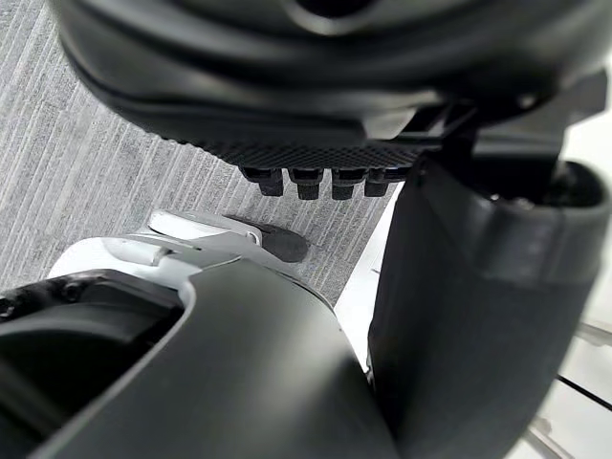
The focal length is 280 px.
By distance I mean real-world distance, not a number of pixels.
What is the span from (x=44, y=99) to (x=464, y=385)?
80.2 cm

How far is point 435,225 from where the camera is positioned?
4.8cm

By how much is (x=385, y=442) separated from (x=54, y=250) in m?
0.77

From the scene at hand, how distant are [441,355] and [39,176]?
79.1cm

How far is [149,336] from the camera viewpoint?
6.4cm

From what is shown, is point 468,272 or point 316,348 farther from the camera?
point 316,348

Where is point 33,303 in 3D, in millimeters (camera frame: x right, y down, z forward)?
(-77, 16, 75)

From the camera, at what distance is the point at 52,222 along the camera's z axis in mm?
575

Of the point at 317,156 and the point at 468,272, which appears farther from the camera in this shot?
the point at 317,156

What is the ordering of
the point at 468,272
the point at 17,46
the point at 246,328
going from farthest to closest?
the point at 17,46 → the point at 246,328 → the point at 468,272

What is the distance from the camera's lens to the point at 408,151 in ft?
0.23

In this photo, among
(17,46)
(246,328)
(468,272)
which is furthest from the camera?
(17,46)

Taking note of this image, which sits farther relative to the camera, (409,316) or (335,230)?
(335,230)

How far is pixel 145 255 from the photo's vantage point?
0.11 metres

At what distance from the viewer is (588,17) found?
0.04 metres

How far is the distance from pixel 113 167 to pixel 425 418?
2.311 feet

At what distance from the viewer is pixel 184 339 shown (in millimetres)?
57

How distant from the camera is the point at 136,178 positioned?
58.0 centimetres

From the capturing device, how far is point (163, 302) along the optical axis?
2.95 inches

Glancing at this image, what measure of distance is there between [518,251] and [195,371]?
0.06 meters

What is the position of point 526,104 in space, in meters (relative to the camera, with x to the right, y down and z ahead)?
(0.033, -0.023, 0.045)

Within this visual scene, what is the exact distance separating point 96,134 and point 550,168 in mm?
734

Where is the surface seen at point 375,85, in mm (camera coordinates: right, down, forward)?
(9, -25, 45)
